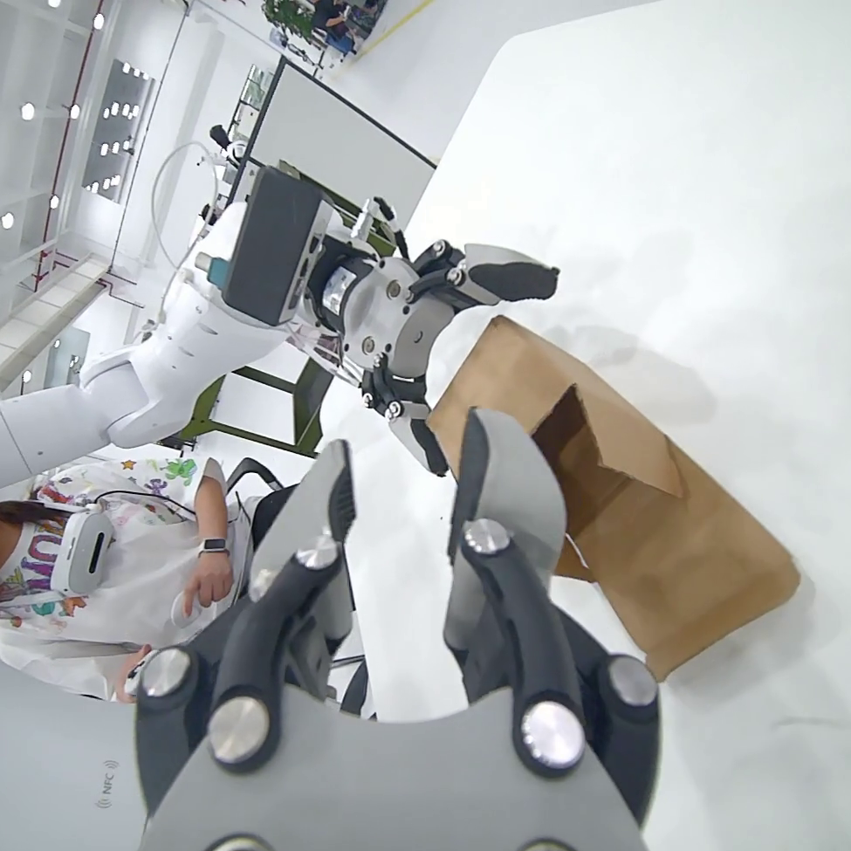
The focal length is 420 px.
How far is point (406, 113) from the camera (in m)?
2.149
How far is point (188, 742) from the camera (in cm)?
6.1
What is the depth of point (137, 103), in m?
4.393
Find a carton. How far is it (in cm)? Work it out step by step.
Pixel: (680, 558)
Endpoints: (467, 358), (736, 627)
Size in pixels = √((736 − 467)² + (627 − 358)²) = 380 px
Physical size ≈ 18.5 cm
Distance = focal length × physical size / size in pixels = 420 × 18.5 / 380 = 20.4 cm
